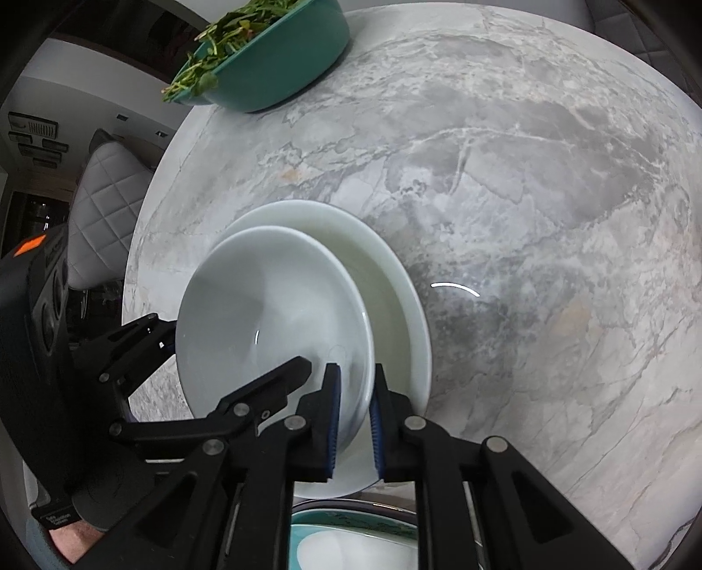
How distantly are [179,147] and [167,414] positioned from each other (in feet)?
1.266

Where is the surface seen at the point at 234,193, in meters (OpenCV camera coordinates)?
(-0.113, -0.107, 0.224)

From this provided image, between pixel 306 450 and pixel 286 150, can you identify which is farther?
pixel 286 150

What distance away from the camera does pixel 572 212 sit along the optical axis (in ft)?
0.371

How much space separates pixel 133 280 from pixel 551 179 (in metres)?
0.521

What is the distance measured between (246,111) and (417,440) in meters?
0.309

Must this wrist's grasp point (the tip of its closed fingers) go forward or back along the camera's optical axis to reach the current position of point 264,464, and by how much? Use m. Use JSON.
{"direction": "back", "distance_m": 0.071}

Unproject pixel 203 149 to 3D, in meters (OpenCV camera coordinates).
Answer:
(-0.188, -0.197, 0.260)

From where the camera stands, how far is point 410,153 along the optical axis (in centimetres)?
15.6

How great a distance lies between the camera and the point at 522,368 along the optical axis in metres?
0.126

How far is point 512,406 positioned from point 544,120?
0.189m

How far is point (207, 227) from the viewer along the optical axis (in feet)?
0.781

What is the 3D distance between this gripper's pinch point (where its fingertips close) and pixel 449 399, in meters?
0.059

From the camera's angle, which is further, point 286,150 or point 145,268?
point 145,268

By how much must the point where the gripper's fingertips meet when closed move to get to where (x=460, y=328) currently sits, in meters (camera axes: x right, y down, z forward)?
(0.059, -0.024, 0.013)

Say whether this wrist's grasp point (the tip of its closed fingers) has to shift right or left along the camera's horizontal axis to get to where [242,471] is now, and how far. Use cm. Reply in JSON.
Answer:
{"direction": "left", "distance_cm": 3.3}

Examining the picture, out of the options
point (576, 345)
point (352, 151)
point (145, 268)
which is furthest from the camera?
point (145, 268)

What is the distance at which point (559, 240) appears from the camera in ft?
0.387

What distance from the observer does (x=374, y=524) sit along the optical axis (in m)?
0.130

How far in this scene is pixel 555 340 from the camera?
11.8cm

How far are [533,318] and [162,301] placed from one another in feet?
1.209

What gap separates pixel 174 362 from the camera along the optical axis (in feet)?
0.848

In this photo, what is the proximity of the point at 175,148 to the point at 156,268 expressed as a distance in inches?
7.79

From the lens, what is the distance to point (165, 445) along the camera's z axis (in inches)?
2.73

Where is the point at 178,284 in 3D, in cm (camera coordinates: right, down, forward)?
(-19.5, -2.3, 25.7)

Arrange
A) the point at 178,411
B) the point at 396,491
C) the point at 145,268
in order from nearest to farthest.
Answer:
1. the point at 396,491
2. the point at 178,411
3. the point at 145,268

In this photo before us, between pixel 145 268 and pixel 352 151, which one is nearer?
pixel 352 151
